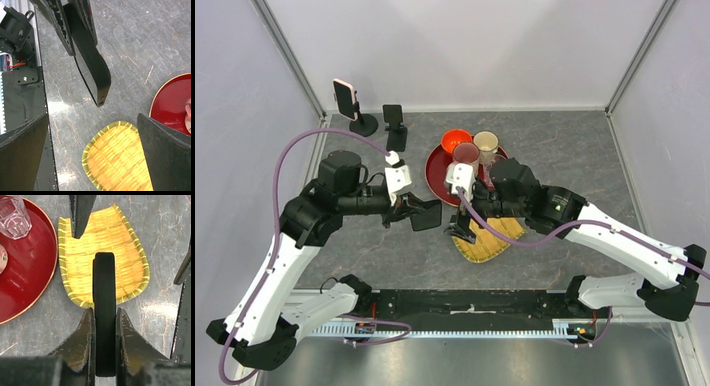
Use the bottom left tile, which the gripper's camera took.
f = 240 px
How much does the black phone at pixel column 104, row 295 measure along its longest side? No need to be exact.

Roughly 3 inches

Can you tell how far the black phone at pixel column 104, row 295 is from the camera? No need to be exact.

Roughly 5 inches

